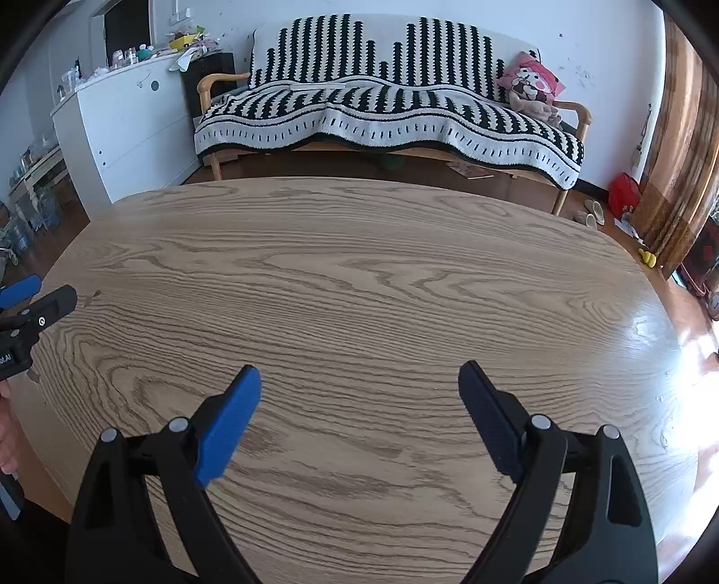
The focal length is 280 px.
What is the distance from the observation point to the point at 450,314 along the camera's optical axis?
0.245 m

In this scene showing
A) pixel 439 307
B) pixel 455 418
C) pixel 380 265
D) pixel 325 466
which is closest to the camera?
pixel 325 466

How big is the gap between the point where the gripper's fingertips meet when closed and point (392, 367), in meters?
0.088

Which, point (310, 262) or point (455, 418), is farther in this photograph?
point (310, 262)

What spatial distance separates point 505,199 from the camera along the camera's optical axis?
128.9cm

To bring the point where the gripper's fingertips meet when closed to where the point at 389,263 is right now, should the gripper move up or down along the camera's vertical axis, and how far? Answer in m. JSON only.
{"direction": "up", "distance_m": 0.070}

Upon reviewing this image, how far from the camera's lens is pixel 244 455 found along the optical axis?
16.1cm

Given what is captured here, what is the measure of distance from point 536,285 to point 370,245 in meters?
0.199

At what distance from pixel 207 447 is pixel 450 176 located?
5.357 ft

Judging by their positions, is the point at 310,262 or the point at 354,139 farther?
the point at 354,139

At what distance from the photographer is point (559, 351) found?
21.6 cm

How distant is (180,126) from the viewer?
117.9 centimetres

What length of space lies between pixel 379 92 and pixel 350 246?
0.898m

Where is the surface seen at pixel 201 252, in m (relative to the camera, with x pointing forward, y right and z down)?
(0.298, -0.199, -0.054)

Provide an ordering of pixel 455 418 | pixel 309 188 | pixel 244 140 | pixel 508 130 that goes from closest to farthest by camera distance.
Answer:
1. pixel 455 418
2. pixel 309 188
3. pixel 508 130
4. pixel 244 140

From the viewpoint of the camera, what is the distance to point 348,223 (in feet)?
1.079

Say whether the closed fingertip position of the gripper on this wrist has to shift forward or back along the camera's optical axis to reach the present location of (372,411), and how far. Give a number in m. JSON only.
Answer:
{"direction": "forward", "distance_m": 0.059}

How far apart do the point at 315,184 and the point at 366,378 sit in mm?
311

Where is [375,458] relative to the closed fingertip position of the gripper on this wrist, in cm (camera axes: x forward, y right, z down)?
(3.6, 0.9, 7.5)

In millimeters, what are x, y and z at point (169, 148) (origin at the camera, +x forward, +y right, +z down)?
(1160, -1141, -871)

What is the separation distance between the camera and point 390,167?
1.380 metres

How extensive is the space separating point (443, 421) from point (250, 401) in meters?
0.144

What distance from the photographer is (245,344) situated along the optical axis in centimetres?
22.1

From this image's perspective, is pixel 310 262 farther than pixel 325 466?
Yes

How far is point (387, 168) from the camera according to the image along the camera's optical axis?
1382 mm

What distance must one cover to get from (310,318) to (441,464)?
16.2 centimetres

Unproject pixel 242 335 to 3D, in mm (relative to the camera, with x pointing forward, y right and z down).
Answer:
(226, -105, 35)
